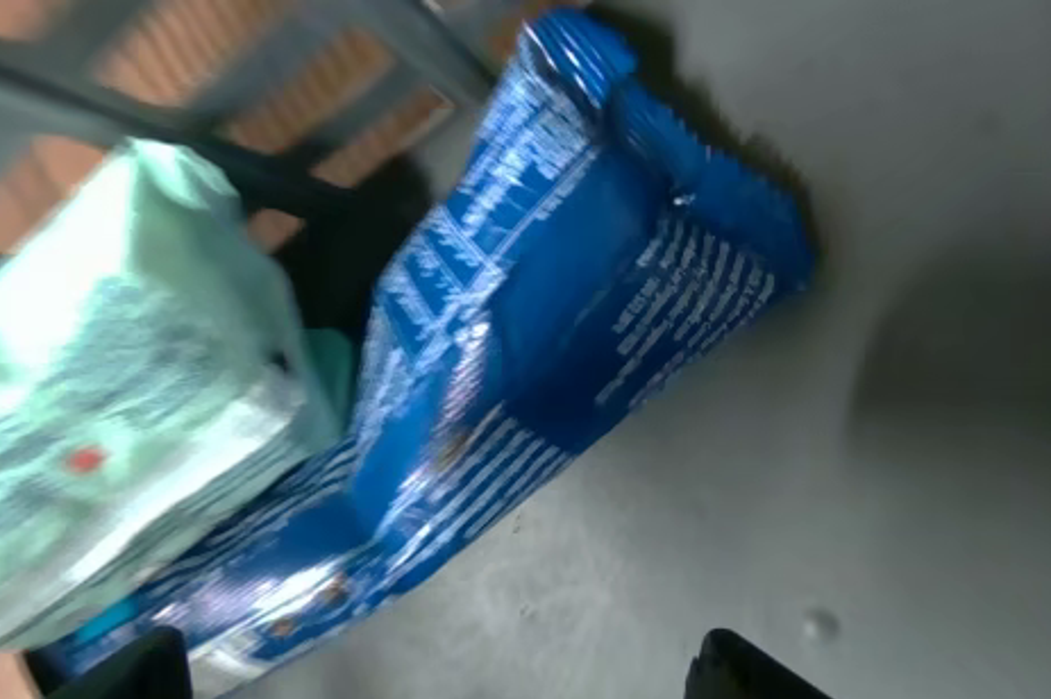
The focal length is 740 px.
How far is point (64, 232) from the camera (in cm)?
10.3
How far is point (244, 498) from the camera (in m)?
0.15
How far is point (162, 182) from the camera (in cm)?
10.3
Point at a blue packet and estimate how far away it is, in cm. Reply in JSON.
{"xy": [607, 248], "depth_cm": 11.3}
